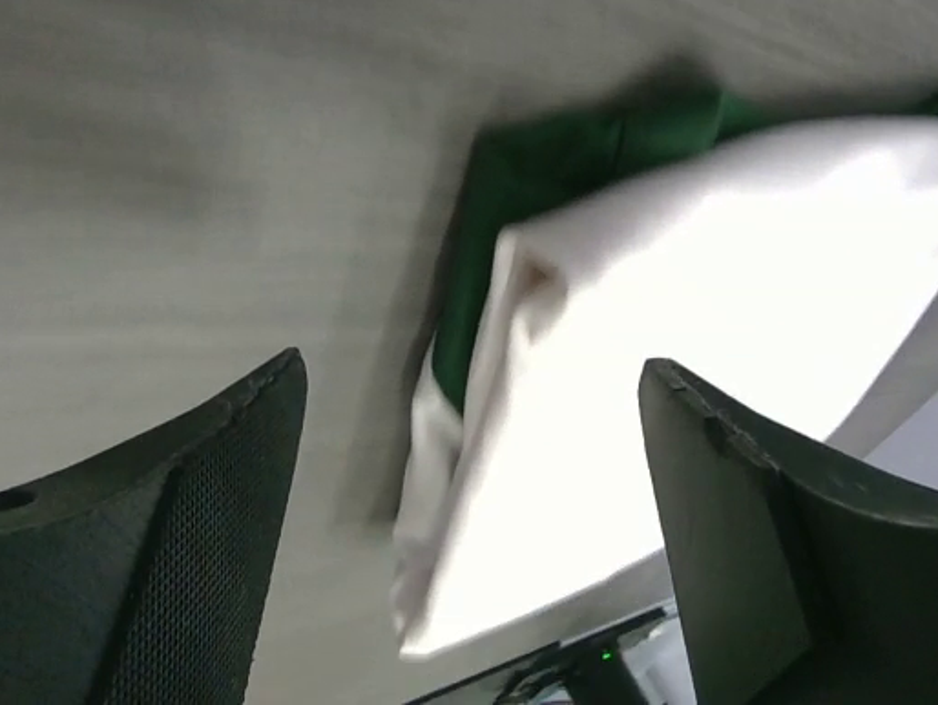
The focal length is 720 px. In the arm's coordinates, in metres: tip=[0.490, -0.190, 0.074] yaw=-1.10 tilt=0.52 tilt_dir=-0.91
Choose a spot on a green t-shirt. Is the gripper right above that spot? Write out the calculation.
Green t-shirt: at (548, 174)
Going straight down, the gripper lands at: (372, 206)
Error right in the image ≈ 0.044 m
Error up in the image ≈ 0.002 m
Image right, in the arm's axes = (cos(yaw), sin(yaw)) = (cos(-1.10), sin(-1.10)) = (0.454, -0.891)
Image up, in the arm's axes = (-sin(yaw), cos(yaw)) = (0.891, 0.454)
Move = error right * image right + error up * image up = 0.044 * (0.454, -0.891) + 0.002 * (0.891, 0.454) = (0.022, -0.038) m
New position = tip + move = (0.490, -0.190) + (0.022, -0.038) = (0.512, -0.228) m
Distance to move = sqrt(0.022^2 + (-0.038)^2) = 0.044 m
Lined up (within 0.02 m)? 0.044 >= 0.02, so no
